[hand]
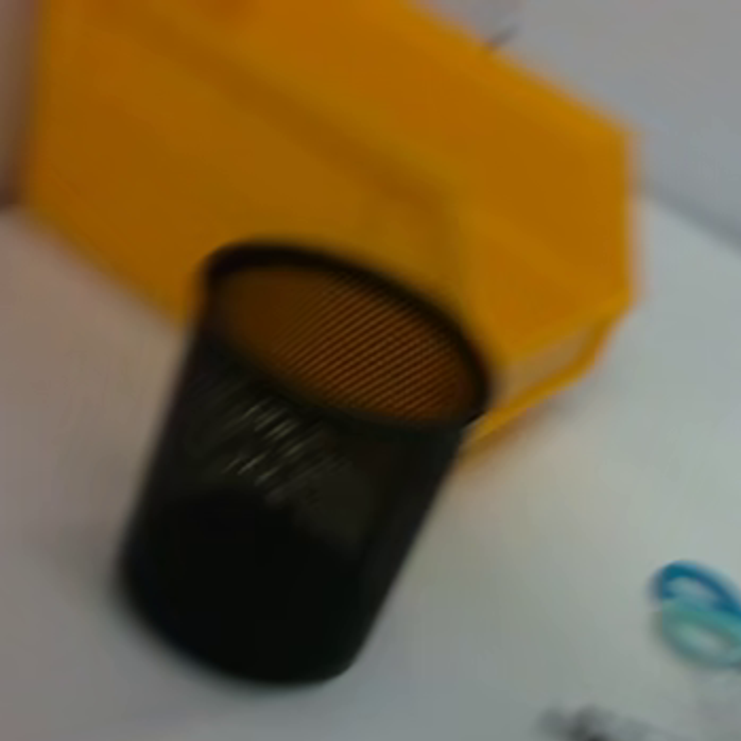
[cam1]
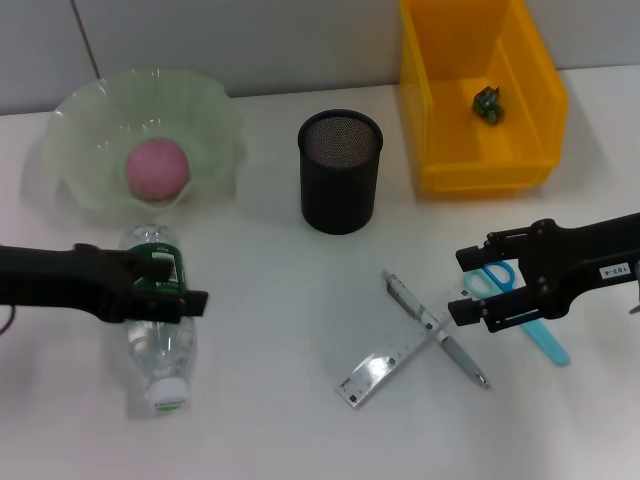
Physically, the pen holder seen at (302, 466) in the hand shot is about 122 mm in length.
